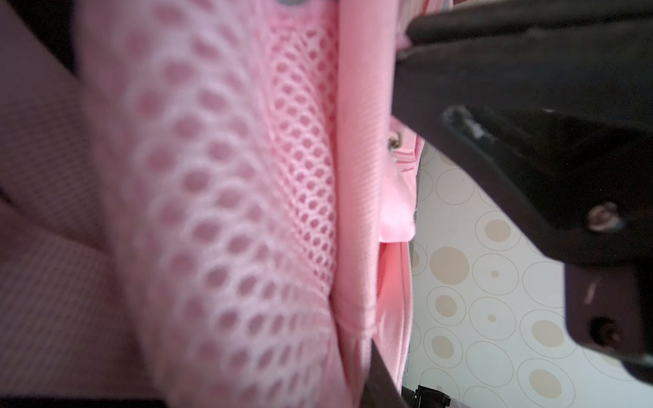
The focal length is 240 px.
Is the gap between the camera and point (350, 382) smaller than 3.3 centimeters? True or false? false
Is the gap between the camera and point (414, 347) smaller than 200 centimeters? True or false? true
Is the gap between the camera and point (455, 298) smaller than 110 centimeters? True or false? true
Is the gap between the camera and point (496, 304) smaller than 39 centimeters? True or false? false
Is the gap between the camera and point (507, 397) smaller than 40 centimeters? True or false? false
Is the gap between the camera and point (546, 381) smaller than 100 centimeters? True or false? true
